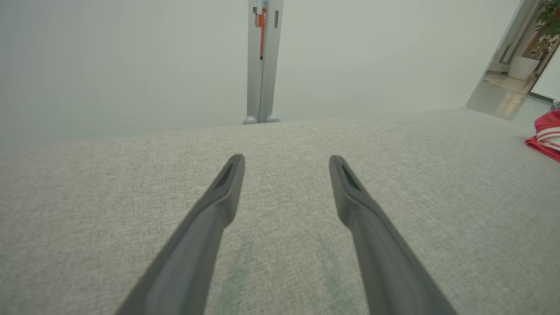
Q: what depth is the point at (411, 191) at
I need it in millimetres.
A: Roughly 189 millimetres
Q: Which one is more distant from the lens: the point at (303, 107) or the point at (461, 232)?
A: The point at (303, 107)
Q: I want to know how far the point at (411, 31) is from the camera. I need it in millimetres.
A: Roughly 644 millimetres
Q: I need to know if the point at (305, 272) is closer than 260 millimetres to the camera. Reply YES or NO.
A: YES
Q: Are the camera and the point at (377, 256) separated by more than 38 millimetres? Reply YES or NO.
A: YES
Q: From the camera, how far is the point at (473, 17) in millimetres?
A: Roughly 703 millimetres
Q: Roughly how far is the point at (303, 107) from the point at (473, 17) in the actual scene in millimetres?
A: Roughly 684 millimetres
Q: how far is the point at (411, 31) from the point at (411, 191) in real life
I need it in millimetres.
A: Roughly 673 millimetres
